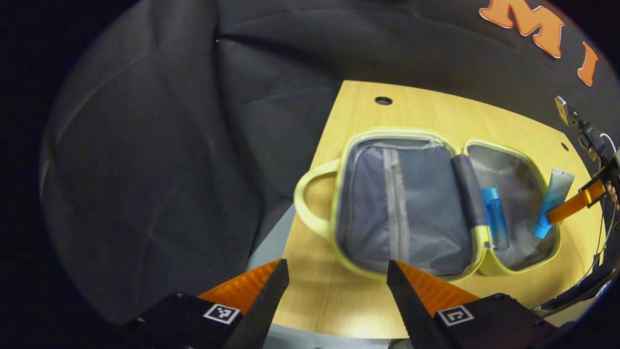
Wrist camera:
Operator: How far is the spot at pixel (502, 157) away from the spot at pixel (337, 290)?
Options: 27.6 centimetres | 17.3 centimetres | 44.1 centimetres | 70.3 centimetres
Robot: 44.1 centimetres
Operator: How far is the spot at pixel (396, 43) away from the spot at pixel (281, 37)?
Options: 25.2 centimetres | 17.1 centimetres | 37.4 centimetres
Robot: 37.4 centimetres
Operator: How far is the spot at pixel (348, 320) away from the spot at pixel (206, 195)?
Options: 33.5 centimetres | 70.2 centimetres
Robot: 70.2 centimetres
